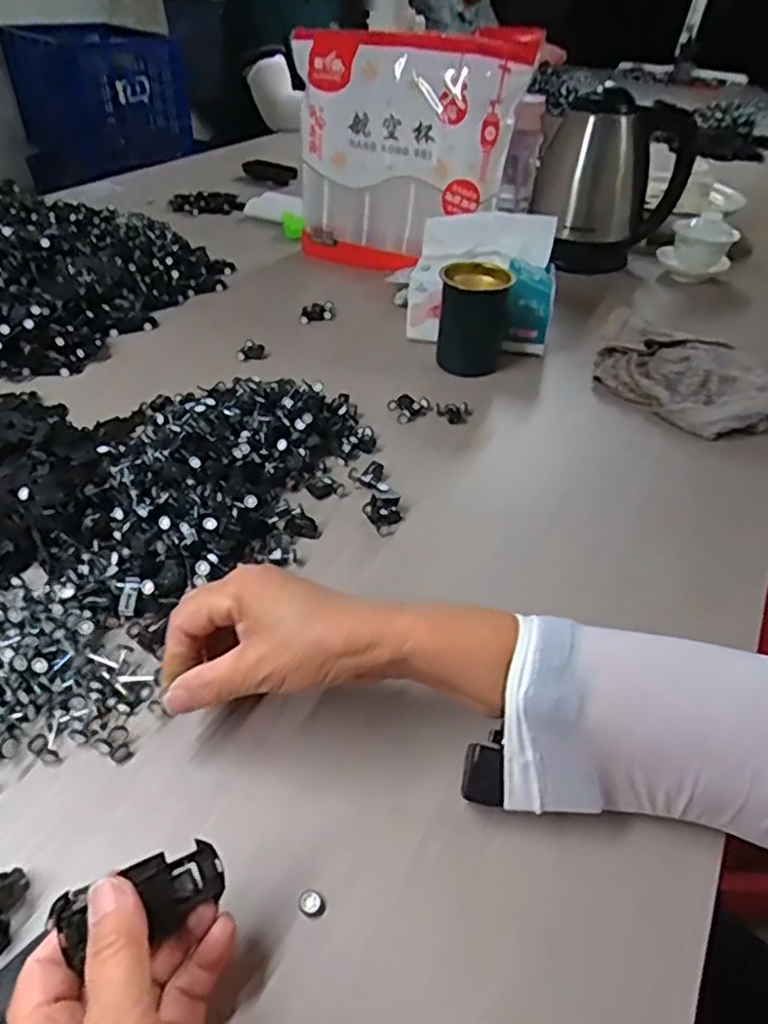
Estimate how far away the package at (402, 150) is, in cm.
90.5
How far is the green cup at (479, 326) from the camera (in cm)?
73.7
